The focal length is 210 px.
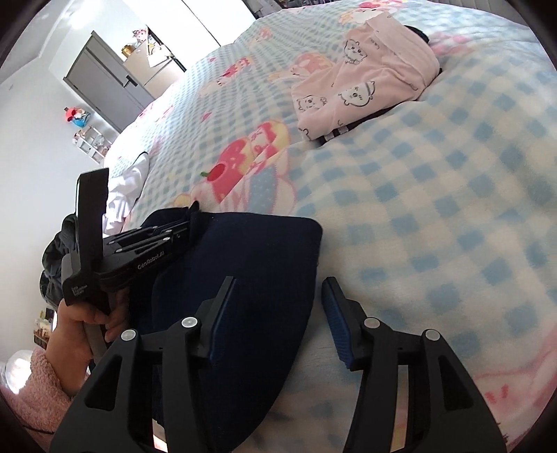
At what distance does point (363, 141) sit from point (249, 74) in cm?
48.5

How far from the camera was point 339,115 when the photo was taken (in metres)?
0.19

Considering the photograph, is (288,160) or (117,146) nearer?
(288,160)

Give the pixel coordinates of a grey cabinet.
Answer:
(101,83)

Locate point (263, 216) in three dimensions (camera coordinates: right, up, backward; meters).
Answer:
(-0.010, 0.008, -0.156)

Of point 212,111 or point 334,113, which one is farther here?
point 212,111

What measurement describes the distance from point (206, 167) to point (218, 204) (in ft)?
0.30

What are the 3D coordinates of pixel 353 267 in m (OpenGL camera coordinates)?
(0.043, -0.022, -0.114)

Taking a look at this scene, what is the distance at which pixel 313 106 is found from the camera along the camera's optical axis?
0.22 metres

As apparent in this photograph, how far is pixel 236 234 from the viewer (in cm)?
15.9

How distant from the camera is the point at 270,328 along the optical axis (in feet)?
0.37

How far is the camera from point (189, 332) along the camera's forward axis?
7.0 centimetres

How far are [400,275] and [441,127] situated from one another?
0.375 feet

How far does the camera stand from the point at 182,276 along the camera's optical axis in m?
0.17

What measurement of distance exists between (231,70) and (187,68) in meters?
1.46

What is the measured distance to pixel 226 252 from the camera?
0.15m

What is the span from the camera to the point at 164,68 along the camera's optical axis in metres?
1.43

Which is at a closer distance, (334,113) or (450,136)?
(450,136)
